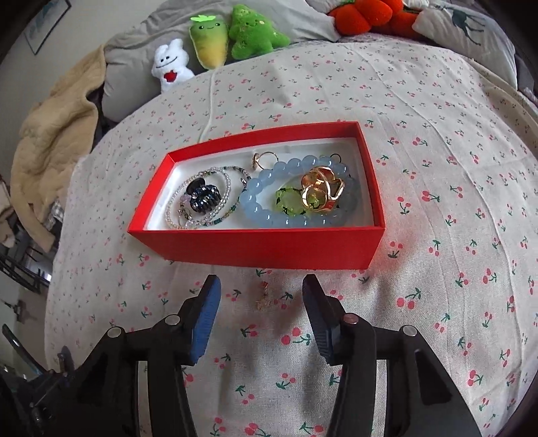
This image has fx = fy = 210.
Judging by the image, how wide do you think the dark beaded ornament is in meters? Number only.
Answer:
0.023
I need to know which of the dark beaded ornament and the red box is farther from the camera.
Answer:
dark beaded ornament
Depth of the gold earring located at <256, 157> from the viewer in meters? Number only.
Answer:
0.158
